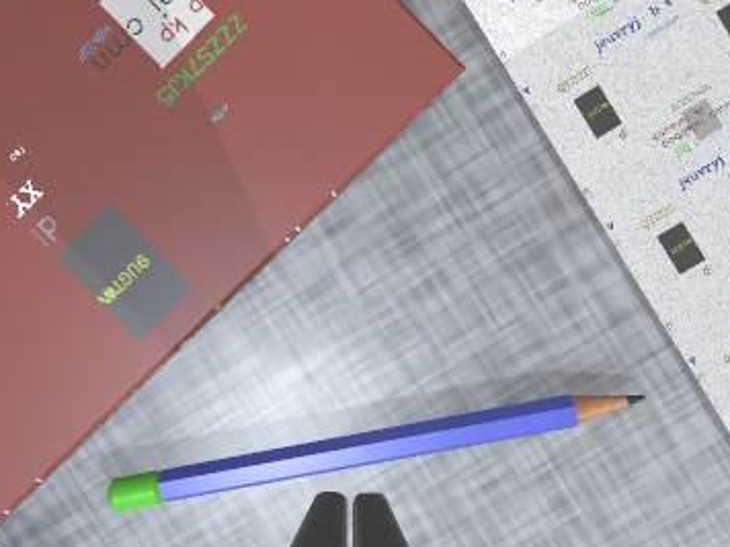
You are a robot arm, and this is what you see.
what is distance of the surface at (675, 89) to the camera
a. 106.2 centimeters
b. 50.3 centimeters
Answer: a
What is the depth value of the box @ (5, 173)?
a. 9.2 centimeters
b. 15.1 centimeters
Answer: b
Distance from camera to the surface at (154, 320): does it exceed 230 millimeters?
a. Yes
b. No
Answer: b
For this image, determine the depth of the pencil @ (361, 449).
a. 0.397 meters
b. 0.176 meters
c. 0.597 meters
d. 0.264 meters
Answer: b
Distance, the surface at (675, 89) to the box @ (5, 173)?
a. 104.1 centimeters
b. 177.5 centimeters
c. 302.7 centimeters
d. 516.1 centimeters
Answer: a
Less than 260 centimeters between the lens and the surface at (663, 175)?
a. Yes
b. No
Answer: a
